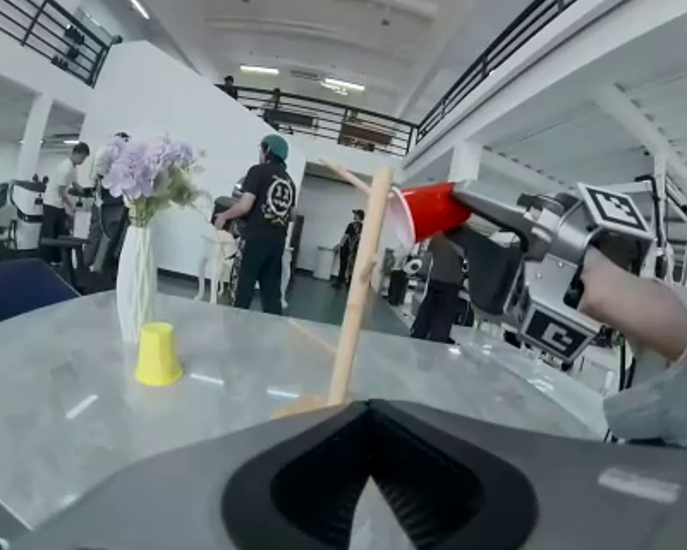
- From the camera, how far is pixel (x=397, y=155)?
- 188.7 in
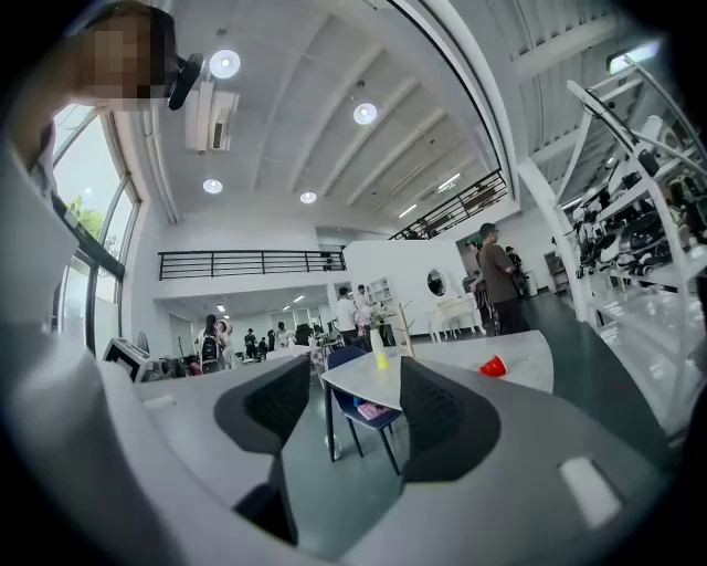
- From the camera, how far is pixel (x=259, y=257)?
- 191.2 in
